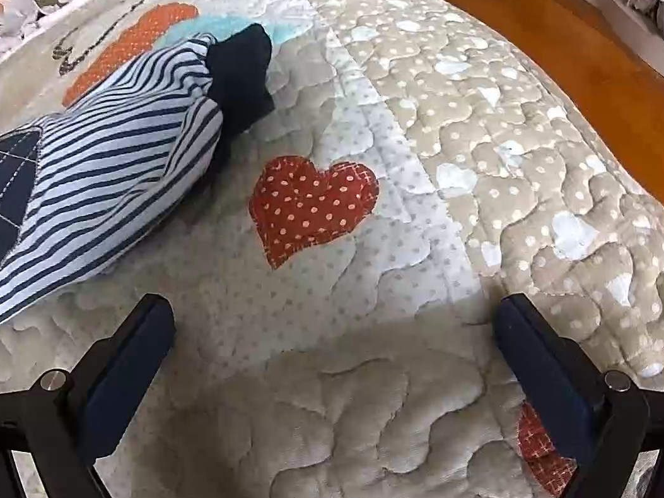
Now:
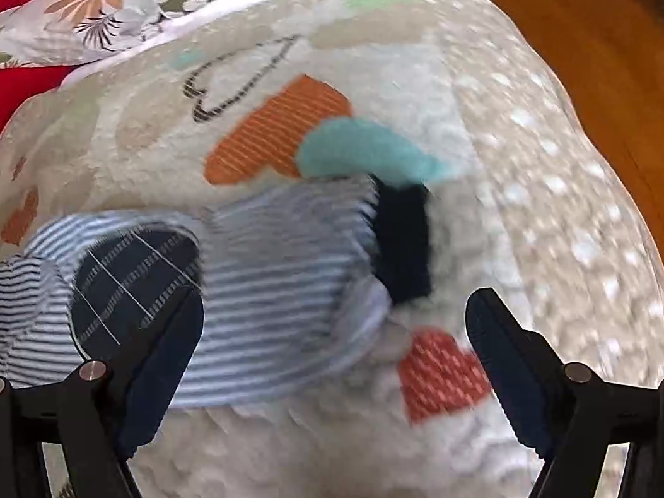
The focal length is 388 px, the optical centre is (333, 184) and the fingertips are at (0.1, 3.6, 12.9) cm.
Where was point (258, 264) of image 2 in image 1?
[92, 123]
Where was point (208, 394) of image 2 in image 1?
[42, 278]
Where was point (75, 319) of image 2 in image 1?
out of view
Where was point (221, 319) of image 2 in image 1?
[52, 183]
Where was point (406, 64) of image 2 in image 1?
out of view
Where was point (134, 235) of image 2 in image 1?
out of view
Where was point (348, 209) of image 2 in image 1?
[178, 51]
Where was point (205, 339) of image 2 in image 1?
[36, 209]
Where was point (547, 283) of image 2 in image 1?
[413, 97]
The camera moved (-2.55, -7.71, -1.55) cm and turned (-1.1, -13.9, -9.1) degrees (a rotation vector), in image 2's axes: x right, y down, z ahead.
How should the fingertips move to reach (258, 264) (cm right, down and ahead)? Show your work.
Same point in image 1: (92, 123)
Lens distortion: too large to triangulate
Depth ~ 17.1 cm
Right of the camera = (x - centre x) * depth / focal length = (258 - 333) * 17.1 / 388 = -3.3 cm
Down from the camera = (y - centre y) * depth / focal length = (264 - 184) * 17.1 / 388 = 3.5 cm
Offset = (right, down, depth) - fingertips = (-3.3, 3.5, 17.1) - (0.1, 3.6, 12.9) = (-3.4, -0.1, 4.2) cm
Is that point where the fingertips would close? no
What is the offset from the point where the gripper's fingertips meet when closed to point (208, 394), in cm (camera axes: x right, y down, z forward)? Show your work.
Same point in image 1: (42, 278)
Lens distortion: too large to triangulate
Depth ~ 14.9 cm
Right of the camera ~ -5.6 cm
Down from the camera ~ 9.4 cm
Offset = (right, down, depth) - fingertips = (-5.6, 9.4, 14.9) - (0.1, 3.6, 12.9) = (-5.7, 5.8, 2.0) cm
Is that point where the fingertips would close? no
